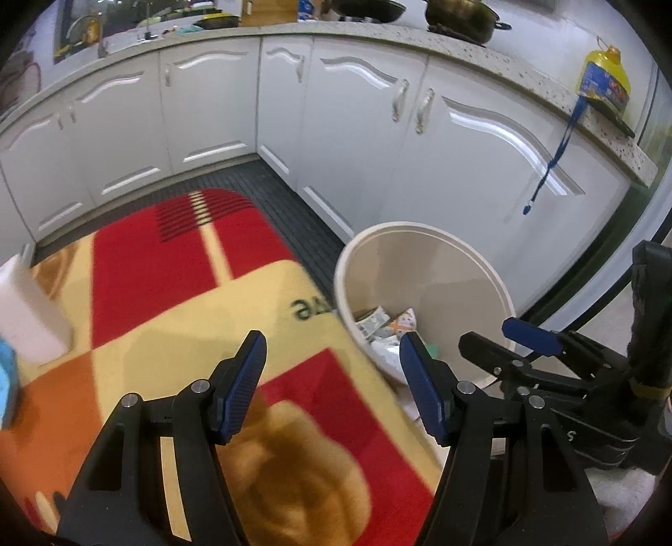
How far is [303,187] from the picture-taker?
3.225 ft

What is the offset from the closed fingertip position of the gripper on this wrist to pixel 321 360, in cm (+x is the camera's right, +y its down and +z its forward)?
(-0.7, 2.2, 3.3)

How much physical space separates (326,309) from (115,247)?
22.0cm

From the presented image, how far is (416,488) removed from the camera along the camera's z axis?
114 millimetres

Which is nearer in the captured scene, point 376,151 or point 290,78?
point 376,151

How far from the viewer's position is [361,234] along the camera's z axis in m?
0.35

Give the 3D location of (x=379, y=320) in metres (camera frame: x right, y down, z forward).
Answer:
(0.089, 0.087, 0.485)

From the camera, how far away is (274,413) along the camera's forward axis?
0.14 meters

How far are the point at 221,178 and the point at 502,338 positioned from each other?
128.8 centimetres

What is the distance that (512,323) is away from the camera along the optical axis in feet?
0.56

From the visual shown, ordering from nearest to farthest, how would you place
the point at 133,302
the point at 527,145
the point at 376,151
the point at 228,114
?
the point at 133,302, the point at 527,145, the point at 376,151, the point at 228,114

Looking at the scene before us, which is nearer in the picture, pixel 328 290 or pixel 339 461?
pixel 339 461

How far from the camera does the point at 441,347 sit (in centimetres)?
47.1

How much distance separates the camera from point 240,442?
0.12 m

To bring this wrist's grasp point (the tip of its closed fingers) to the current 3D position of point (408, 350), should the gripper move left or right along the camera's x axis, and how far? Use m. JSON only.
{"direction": "right", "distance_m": 0.033}

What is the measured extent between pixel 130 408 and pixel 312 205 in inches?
37.83

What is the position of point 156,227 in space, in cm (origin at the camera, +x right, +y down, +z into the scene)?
(-17.8, -4.8, 21.4)

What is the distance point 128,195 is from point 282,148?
0.81 m

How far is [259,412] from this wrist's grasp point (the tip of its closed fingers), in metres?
0.07

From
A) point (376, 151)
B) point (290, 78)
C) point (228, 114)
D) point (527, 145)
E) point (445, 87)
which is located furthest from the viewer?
point (228, 114)

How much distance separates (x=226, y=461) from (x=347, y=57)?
798 millimetres

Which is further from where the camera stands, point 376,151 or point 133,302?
point 376,151

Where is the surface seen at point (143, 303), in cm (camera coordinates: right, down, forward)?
(-14.9, 2.3, 16.2)

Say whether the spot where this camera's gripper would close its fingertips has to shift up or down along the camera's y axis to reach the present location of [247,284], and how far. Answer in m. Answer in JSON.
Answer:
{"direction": "up", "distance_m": 0.027}

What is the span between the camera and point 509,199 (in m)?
0.37

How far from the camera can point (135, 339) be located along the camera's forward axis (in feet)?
0.47

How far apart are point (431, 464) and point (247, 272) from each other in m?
0.20
